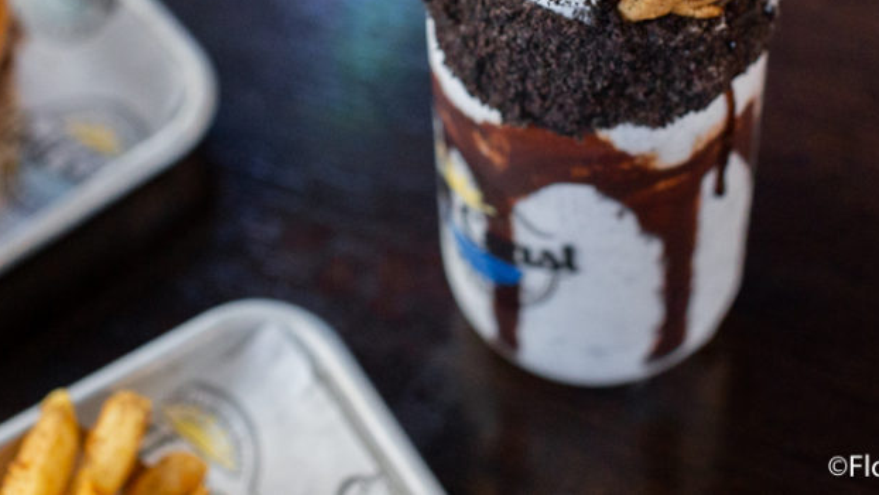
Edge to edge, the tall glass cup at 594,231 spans 8.7 cm.
